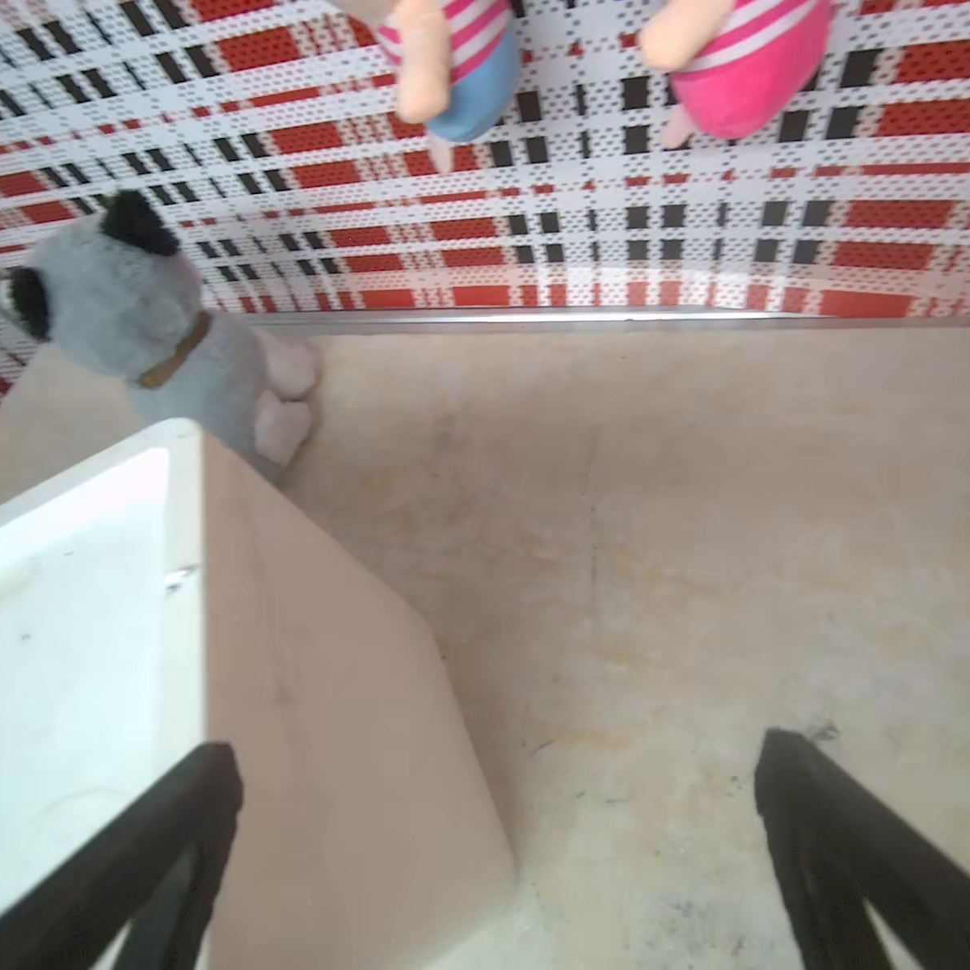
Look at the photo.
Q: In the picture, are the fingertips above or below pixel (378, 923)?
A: The fingertips appear above pixel (378, 923) in the picture.
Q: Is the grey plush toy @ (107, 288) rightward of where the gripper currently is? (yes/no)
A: No
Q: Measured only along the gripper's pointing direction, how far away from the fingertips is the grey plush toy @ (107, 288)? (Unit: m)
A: 0.344 m more.
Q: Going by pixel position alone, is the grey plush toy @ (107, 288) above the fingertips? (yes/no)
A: Yes.
